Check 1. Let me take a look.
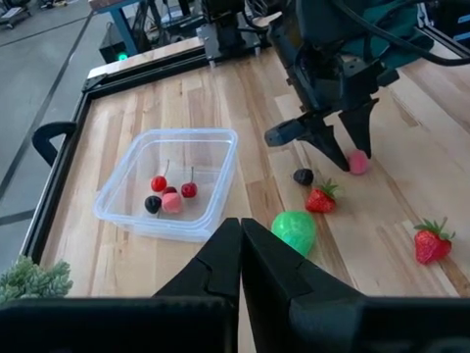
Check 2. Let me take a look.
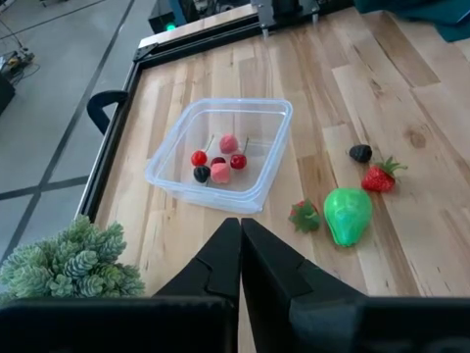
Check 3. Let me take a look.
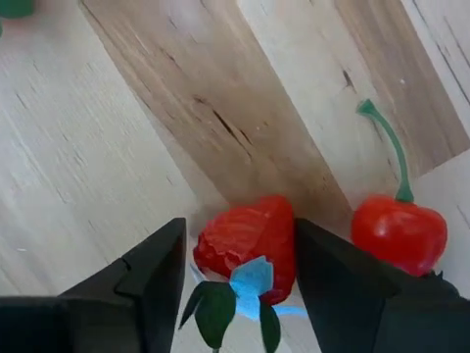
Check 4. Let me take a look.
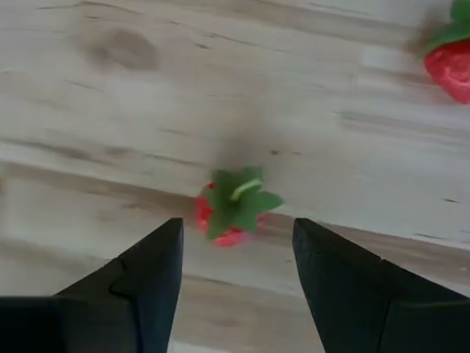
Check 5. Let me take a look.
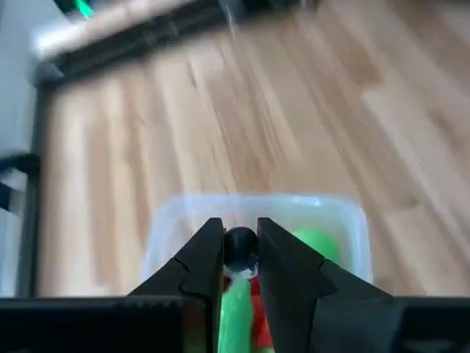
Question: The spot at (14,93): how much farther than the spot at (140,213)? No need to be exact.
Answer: 162 centimetres.

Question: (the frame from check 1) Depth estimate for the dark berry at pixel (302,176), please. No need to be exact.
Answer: 44 centimetres.

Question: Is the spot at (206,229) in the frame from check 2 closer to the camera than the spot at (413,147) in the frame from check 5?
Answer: No.

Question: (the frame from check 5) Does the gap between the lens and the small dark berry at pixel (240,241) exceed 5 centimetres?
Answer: Yes.

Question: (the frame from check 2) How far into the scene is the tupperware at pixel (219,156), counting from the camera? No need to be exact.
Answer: 50 centimetres.

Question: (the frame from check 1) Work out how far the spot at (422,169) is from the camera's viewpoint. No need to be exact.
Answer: 42 centimetres.

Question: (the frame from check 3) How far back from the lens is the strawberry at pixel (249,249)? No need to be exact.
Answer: 9 centimetres.

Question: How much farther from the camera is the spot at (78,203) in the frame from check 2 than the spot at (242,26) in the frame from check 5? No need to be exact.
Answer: 137 centimetres.

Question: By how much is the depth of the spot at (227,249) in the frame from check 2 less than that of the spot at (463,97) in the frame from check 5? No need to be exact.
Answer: 26 centimetres.

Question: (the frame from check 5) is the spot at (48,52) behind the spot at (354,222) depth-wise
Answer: Yes.

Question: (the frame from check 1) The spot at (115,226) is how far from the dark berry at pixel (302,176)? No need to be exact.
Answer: 28 centimetres.

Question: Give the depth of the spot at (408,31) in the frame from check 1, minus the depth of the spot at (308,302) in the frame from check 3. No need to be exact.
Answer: 51 centimetres.

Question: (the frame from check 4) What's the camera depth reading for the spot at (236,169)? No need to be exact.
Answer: 16 centimetres.

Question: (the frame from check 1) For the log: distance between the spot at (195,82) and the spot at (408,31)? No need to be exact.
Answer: 43 centimetres.

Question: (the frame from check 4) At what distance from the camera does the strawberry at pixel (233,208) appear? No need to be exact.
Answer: 14 centimetres.

